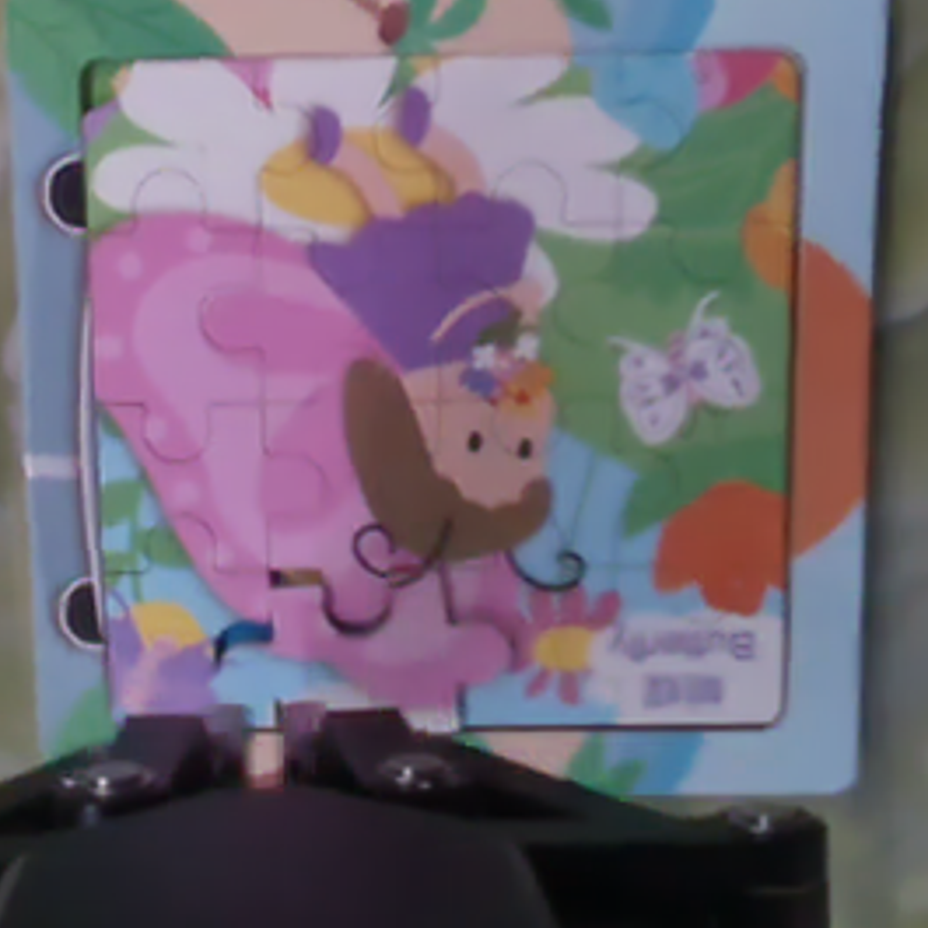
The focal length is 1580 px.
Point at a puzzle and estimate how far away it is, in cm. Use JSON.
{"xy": [460, 274], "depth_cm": 27.8}
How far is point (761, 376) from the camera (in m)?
0.280
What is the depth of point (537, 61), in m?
0.272
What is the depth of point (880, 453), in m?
0.286
